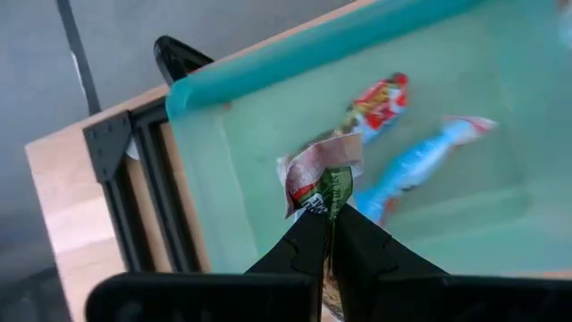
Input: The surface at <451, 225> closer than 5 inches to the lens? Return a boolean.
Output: False
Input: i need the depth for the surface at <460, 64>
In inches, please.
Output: The camera is 9.4 inches from the surface at <460, 64>.
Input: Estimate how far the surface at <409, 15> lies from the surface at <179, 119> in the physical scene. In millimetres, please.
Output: Roughly 211 millimetres.
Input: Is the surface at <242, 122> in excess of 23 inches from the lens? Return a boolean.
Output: False
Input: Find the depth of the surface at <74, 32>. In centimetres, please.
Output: Somewhere near 141.2 centimetres.
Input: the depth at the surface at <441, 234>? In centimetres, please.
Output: About 24.9 centimetres from the camera.
